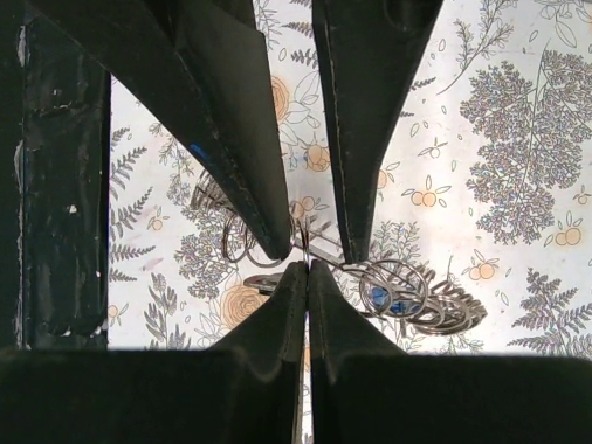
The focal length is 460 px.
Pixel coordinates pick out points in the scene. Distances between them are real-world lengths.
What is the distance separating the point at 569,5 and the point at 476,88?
80mm

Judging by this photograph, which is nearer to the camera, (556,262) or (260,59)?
(260,59)

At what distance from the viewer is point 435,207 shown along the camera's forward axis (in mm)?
307

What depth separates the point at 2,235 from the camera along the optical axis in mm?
357

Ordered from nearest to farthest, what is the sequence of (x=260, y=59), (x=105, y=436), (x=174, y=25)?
(x=105, y=436) → (x=174, y=25) → (x=260, y=59)

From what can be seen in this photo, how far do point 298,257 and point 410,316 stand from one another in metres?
0.086

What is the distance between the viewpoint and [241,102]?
94mm

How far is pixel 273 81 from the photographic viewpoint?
323 mm

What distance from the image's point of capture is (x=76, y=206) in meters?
0.350

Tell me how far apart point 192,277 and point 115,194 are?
8.4 centimetres

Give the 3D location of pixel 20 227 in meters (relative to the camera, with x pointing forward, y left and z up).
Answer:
(0.355, 0.209, -0.004)

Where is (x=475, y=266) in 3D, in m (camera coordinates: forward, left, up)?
(0.304, -0.120, -0.030)

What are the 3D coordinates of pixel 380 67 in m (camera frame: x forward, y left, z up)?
(0.074, -0.014, 0.025)

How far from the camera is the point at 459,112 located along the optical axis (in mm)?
303

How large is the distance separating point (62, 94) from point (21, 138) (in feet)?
0.153

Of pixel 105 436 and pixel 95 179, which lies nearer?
pixel 105 436

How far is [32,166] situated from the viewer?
35.3 cm

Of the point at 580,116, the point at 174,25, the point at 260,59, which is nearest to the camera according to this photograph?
the point at 174,25

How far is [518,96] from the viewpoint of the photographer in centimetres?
29.6

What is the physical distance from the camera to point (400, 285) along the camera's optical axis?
31.1cm

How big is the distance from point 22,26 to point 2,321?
0.227 meters

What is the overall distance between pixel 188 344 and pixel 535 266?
246 mm

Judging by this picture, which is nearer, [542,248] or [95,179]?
[542,248]
